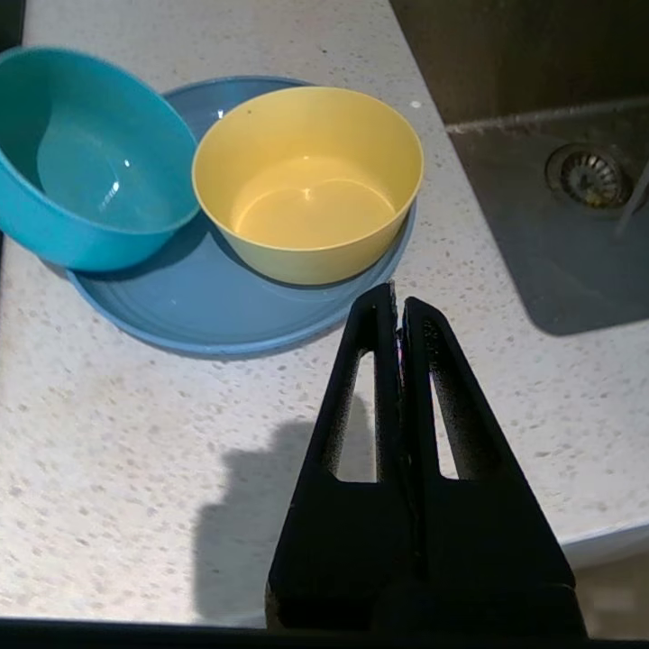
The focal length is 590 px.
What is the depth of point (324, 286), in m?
0.322
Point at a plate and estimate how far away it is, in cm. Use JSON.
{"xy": [192, 303], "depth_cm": 31.2}
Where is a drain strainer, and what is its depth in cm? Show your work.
Position in the image: (584, 172)
Edge pixels: (552, 154), (627, 197)
Size in the image = sqrt((627 - 552)^2 + (197 - 154)^2) = 86 px
Real size ≈ 8.9 cm
Distance = focal length * real size / size in the image = 590 * 8.9 / 86 = 61.1 cm
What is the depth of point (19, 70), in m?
0.278
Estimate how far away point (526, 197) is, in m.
0.592
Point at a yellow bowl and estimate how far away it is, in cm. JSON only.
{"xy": [308, 160], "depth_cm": 34.7}
